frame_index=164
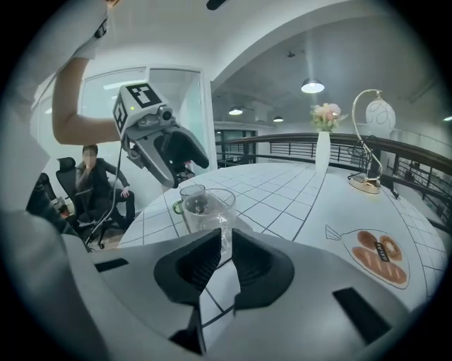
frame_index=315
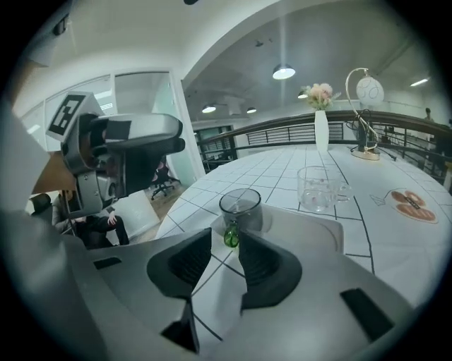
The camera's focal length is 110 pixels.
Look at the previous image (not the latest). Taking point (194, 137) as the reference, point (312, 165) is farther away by 39.1 cm.
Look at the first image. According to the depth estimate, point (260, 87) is 305.6 cm from the camera.
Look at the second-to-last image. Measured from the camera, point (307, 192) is 28.2 cm away.
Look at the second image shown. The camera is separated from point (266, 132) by 552.3 cm.
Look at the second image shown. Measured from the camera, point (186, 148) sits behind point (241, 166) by 119.9 cm.
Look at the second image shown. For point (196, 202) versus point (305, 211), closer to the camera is point (305, 211).
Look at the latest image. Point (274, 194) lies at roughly 23.0 cm from the camera.
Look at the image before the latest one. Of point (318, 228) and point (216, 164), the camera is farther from point (216, 164).
